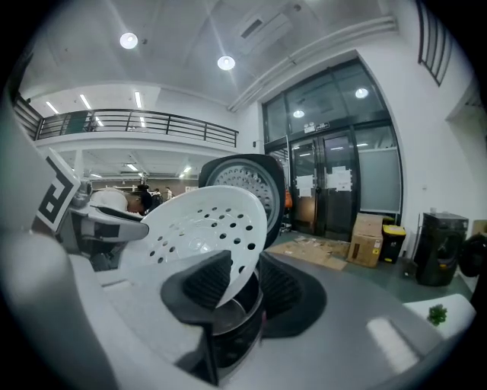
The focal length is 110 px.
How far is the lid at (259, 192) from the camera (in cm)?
28.5
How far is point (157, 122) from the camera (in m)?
2.653
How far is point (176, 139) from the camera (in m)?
2.810
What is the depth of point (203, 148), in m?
3.396
